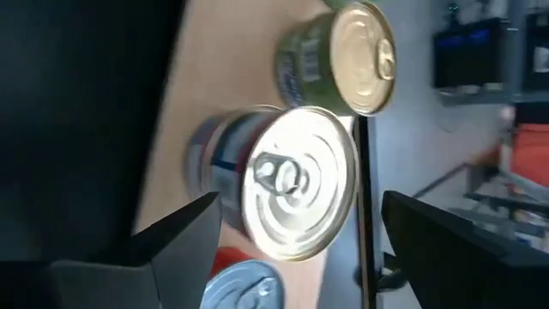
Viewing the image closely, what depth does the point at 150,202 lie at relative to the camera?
0.642ft

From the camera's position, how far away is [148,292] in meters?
0.057

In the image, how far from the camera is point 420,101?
245.1cm

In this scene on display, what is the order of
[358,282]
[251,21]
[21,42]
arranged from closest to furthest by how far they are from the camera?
[21,42] → [251,21] → [358,282]

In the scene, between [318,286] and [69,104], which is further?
[318,286]

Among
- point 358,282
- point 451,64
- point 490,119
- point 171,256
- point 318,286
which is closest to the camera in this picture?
point 171,256

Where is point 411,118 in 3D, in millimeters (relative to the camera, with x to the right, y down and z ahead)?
(1127, -316, 2380)

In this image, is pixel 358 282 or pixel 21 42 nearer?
pixel 21 42

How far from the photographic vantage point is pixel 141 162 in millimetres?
230

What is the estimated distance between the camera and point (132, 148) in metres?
0.225

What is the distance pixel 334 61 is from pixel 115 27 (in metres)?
0.167

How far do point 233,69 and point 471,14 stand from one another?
3.085 meters

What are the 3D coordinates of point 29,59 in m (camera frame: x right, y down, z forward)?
(-0.164, -0.063, 0.181)

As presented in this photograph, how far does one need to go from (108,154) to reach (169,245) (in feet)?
0.606

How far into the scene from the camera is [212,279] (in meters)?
0.190

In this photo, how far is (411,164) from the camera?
2456 millimetres

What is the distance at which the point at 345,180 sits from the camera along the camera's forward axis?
0.629ft

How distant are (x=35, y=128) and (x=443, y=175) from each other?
131.07 inches

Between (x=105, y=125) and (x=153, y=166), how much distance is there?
5.5cm

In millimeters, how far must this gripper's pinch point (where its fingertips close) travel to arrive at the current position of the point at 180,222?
50

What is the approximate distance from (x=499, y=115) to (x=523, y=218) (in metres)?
1.608

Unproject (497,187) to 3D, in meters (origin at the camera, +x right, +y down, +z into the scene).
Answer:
(3.180, 0.463, 4.024)

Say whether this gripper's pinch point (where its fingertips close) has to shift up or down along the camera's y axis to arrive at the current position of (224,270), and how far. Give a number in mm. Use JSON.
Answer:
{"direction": "down", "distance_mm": 63}

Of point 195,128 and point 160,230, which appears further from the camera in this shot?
point 195,128

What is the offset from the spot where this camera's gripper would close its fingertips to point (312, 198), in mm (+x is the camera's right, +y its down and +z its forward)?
(11, 9, 70)

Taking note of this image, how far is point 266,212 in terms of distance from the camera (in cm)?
15.6

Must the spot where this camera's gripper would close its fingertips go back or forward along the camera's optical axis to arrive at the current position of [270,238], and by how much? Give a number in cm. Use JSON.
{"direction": "forward", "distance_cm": 5.0}
